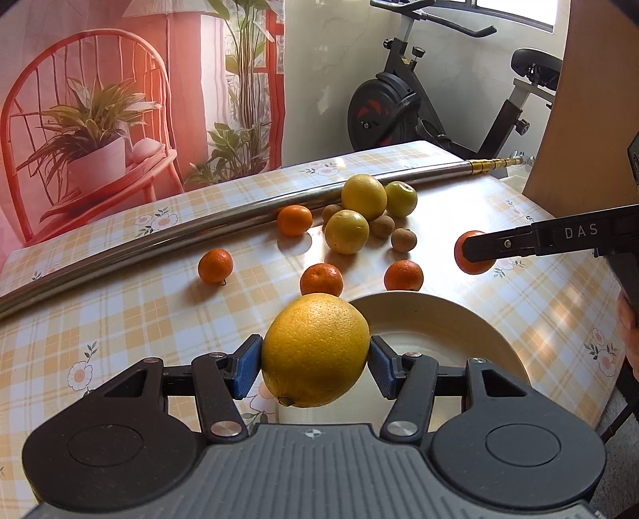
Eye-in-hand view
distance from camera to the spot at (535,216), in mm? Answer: 407 mm
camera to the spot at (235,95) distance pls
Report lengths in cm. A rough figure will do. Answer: 73 cm
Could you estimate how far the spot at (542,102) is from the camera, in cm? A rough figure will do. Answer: 68 cm
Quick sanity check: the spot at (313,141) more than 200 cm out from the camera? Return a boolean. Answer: False
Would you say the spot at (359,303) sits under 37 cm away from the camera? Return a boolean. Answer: True
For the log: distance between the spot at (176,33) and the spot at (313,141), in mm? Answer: 1087 mm
